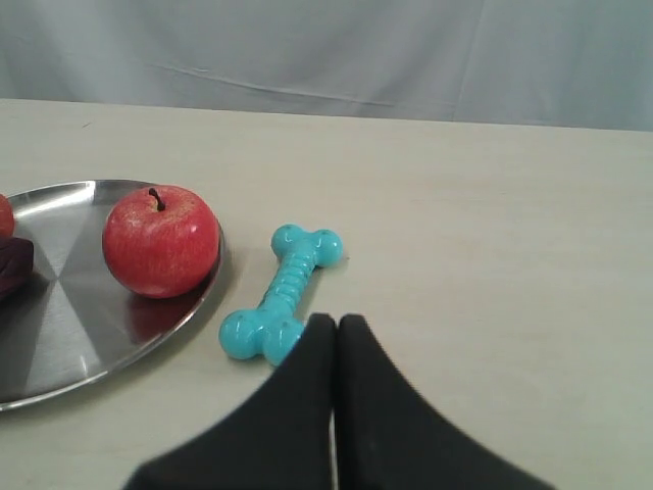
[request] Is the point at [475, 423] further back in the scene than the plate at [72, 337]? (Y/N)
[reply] N.
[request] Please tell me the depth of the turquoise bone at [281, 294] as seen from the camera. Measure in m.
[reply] 0.355 m.
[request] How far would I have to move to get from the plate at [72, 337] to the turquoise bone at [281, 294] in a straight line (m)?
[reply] 0.147 m.
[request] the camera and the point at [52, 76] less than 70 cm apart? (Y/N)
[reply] N.
